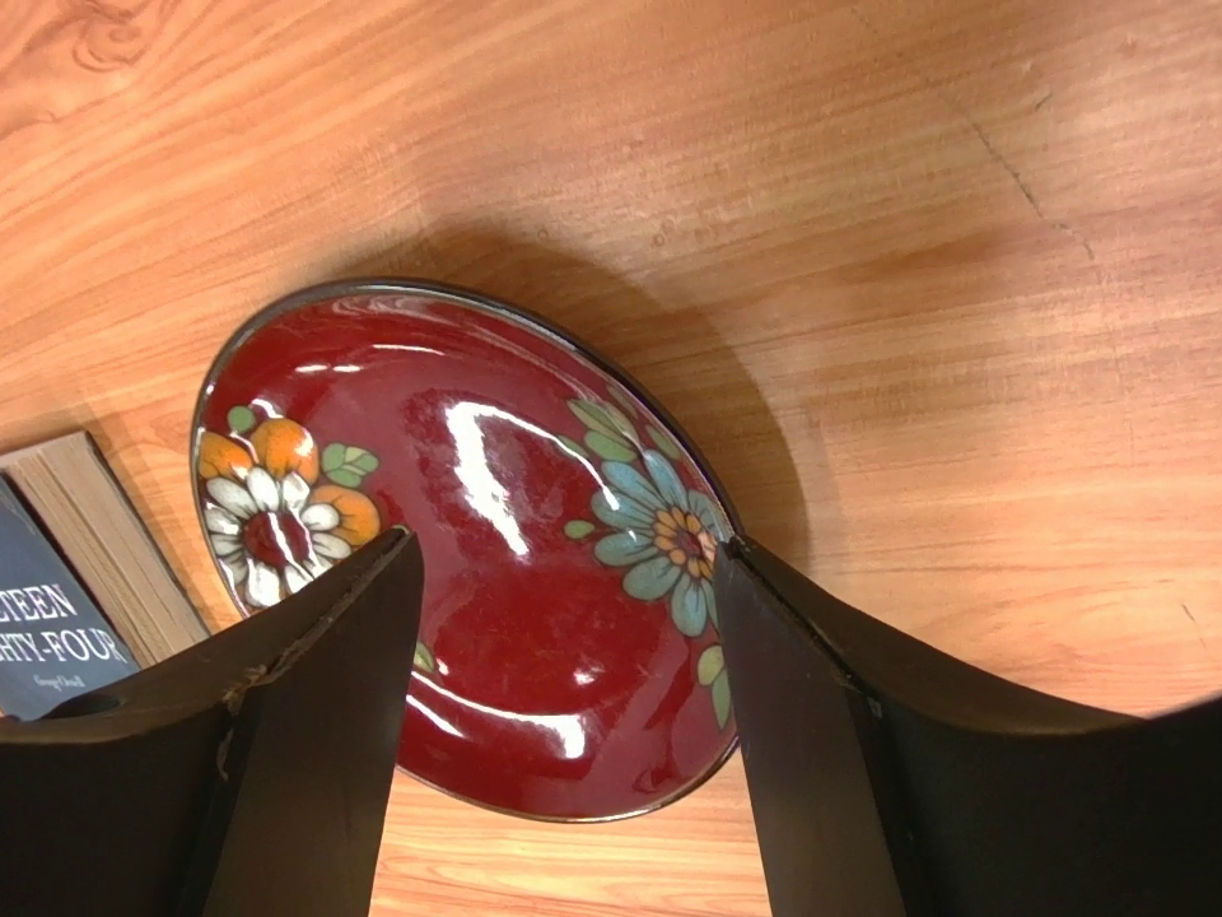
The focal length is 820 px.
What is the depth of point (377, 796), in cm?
11.8
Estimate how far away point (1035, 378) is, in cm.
14.8
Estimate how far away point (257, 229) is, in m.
0.201
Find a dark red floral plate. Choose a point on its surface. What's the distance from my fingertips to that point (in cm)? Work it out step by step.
Where the fingertips would meet: at (563, 550), depth ≈ 14.9 cm
Dark red floral plate: at (404, 409), depth ≈ 19.6 cm
Forward = object depth − fingertip depth = 19.6 − 14.9 = 4.7 cm
Right of the fingertips ≈ -3.8 cm
Down from the fingertips ≈ -2.8 cm
Total distance = √(forward² + right² + down²) = √(4.7² + (-3.8)² + (-2.8)²) = 6.7 cm
